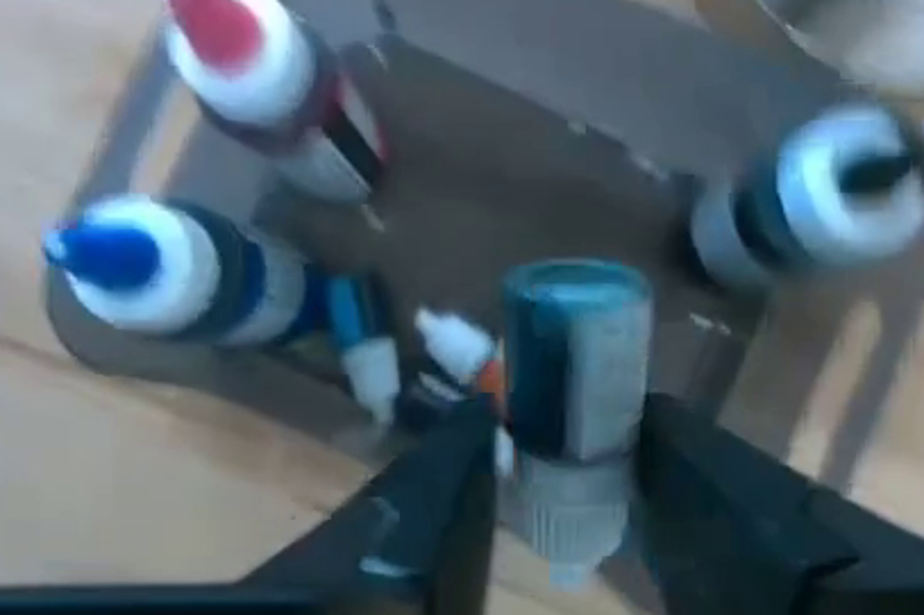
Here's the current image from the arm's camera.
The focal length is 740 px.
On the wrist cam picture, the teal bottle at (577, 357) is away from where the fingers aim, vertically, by two centimetres up.
